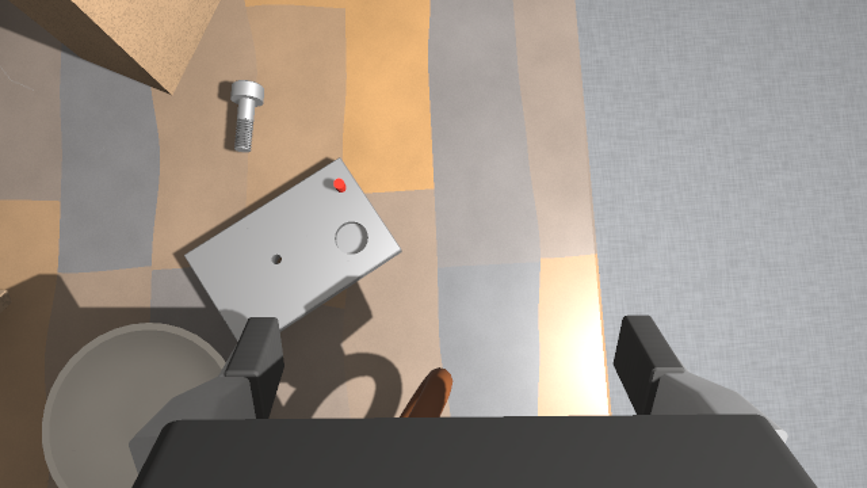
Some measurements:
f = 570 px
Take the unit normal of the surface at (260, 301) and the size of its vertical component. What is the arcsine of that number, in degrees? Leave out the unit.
90

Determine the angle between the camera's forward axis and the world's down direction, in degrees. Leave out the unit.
8

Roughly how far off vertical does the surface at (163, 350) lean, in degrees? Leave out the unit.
46

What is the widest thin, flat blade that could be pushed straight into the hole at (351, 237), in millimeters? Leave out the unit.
16

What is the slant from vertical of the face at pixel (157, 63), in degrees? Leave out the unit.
0

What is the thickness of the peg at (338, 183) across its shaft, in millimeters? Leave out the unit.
5

